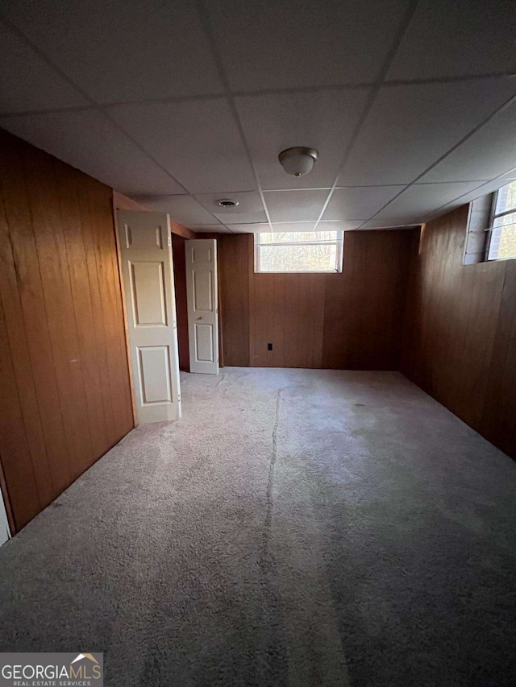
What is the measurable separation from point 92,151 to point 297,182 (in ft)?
4.77

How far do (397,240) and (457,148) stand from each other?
2.72 m

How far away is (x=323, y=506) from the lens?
1.75m

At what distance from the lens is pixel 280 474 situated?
204 cm

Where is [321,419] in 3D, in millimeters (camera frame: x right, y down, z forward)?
(677, 811, 2871)

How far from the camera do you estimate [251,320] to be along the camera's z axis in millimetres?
4695

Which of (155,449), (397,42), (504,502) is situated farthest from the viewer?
(155,449)

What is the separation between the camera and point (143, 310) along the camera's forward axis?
103 inches

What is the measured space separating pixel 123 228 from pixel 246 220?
5.23 ft

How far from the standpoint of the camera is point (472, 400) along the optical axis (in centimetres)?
270

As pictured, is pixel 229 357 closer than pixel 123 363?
No

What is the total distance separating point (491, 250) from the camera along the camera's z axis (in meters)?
2.70

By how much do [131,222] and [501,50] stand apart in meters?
2.51

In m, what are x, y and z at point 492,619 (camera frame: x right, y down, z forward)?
(1.00, 1.18, 1.15)

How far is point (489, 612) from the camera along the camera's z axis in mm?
1173

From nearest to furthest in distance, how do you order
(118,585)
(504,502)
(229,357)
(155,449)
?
(118,585)
(504,502)
(155,449)
(229,357)

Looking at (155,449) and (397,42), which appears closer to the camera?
(397,42)

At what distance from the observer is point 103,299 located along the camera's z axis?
7.41 feet

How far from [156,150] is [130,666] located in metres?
2.50

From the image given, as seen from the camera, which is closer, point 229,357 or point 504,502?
point 504,502

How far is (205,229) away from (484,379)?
3.93 meters

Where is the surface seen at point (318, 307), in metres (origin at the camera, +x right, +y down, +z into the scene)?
(1.01, -0.61, 4.52)

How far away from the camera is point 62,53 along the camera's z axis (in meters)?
0.97
